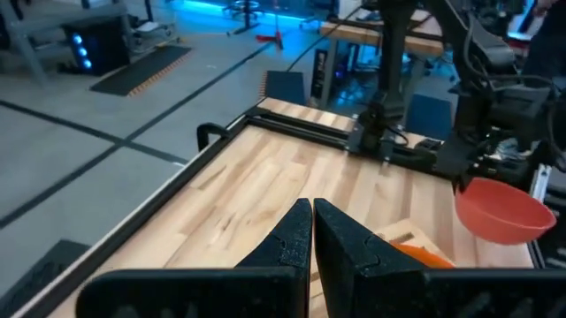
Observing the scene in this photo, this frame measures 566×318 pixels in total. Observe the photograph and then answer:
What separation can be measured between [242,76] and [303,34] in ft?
6.445

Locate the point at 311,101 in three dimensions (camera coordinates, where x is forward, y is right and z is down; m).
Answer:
(2.904, 0.262, -0.613)

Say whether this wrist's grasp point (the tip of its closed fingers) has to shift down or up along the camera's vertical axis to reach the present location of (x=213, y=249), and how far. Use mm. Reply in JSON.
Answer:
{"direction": "down", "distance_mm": 151}

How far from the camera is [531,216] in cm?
50.8

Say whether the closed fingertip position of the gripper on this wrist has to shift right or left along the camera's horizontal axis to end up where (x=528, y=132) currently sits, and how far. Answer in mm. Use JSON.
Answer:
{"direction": "right", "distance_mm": 355}

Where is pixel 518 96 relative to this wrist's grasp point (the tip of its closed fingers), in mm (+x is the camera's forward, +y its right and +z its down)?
(321, 344, -118)

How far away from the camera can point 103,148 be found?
2.197 meters

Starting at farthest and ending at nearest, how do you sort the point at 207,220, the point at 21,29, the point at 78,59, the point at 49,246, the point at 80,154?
the point at 78,59
the point at 21,29
the point at 80,154
the point at 49,246
the point at 207,220

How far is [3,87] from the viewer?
2874 mm

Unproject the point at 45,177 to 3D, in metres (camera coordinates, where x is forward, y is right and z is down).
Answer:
(1.911, -1.623, 0.111)

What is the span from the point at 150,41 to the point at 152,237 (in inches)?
169.35

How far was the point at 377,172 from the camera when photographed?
2.491 ft

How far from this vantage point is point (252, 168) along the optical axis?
746mm

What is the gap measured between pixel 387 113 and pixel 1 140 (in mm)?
2898

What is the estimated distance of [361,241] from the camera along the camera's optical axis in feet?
0.230

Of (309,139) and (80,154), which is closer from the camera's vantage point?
(309,139)

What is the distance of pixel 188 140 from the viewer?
2.346 m

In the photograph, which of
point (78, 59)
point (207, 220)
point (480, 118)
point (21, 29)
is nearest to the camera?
point (480, 118)

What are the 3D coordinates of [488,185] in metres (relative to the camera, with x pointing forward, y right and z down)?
(0.534, 0.382, 0.044)

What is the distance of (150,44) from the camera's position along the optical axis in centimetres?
402.4

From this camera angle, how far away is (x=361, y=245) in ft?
0.224

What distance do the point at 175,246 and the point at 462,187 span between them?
559 mm

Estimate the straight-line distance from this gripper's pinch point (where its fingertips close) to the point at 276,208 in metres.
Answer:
0.539

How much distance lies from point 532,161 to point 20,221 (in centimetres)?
233.6

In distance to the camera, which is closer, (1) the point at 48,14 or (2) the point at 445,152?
(2) the point at 445,152

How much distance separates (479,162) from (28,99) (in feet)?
11.957

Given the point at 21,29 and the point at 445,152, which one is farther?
the point at 21,29
